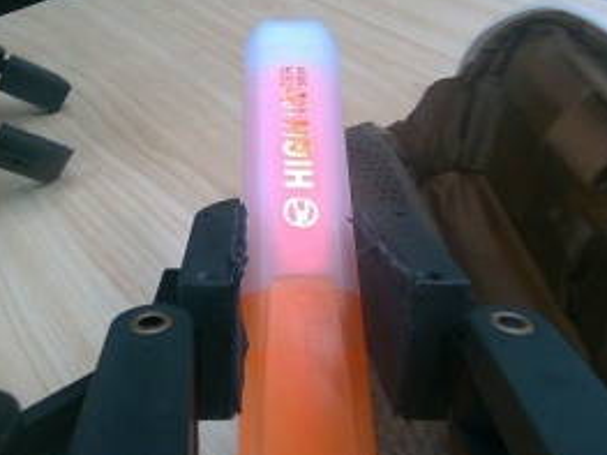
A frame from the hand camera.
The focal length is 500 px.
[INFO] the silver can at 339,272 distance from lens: can't see any silver can
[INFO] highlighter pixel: 301,282
